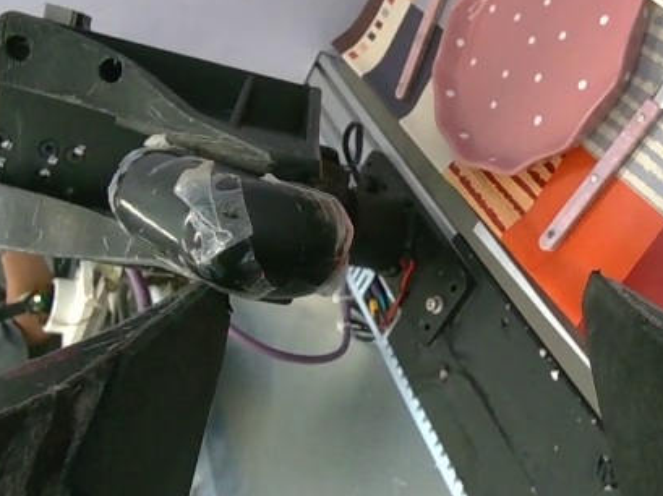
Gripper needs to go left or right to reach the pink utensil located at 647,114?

right

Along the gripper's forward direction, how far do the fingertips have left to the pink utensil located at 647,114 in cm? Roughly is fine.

20 centimetres

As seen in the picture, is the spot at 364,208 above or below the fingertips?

above

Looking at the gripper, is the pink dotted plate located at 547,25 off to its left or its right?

right

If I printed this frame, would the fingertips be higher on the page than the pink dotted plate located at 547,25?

no

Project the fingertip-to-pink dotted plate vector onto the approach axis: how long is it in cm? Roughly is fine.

31 centimetres

